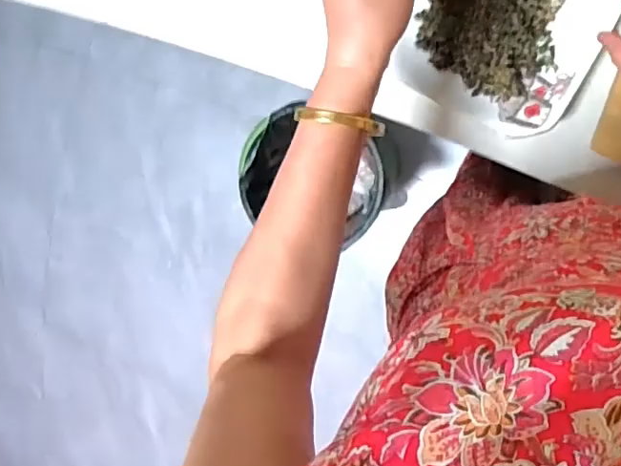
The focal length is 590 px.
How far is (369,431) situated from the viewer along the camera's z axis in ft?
0.581

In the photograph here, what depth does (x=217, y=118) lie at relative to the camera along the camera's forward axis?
1479mm

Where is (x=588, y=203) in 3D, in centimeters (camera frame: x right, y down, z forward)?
(20.9, -2.6, 41.1)

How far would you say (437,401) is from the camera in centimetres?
17.9

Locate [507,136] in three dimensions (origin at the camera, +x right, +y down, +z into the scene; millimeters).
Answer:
(170, -88, 495)

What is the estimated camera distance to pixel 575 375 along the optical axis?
0.177m

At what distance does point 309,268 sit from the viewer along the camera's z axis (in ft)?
1.166

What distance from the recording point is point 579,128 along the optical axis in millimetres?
493

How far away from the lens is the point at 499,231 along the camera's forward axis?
428 millimetres

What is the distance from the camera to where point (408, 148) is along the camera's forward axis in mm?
1343

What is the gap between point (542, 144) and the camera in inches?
19.97
